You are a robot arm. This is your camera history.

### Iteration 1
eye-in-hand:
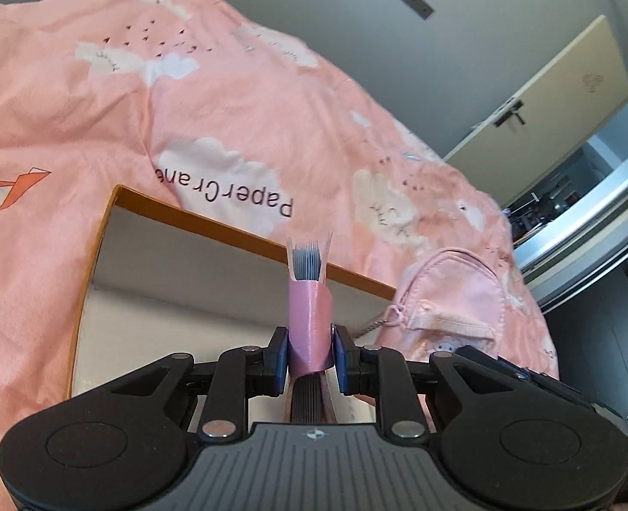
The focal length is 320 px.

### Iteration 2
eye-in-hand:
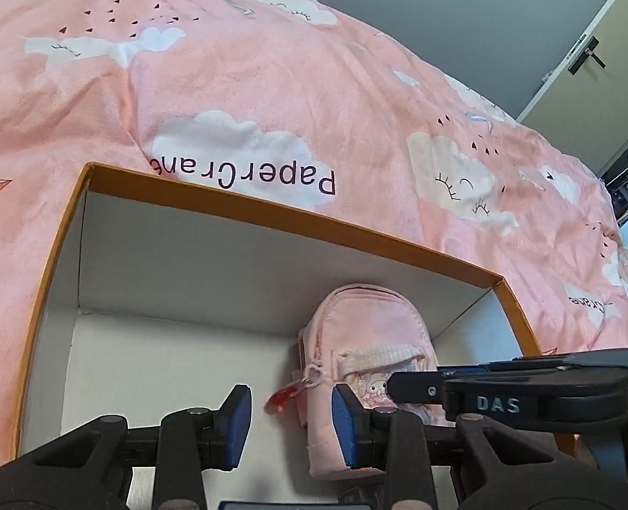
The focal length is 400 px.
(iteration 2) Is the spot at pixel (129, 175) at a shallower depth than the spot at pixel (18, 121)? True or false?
true
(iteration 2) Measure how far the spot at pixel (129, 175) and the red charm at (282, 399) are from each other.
Close to 15.8cm.
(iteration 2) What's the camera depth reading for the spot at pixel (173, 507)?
Somewhere near 5.6cm.
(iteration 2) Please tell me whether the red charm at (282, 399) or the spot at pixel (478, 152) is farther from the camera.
The spot at pixel (478, 152) is the farther one.
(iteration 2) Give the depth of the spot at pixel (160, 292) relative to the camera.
Somewhere near 21.1cm.
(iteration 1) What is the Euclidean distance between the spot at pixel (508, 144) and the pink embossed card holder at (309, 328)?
Best guess: 185.7cm.
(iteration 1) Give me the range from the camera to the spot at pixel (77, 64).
21.3cm.
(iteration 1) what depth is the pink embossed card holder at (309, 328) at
Maybe 13.5cm.
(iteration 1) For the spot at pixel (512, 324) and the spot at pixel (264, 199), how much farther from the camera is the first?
Roughly 20.8cm.
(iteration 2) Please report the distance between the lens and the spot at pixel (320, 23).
62.4cm from the camera.
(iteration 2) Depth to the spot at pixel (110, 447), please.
I'd say 7.3cm.
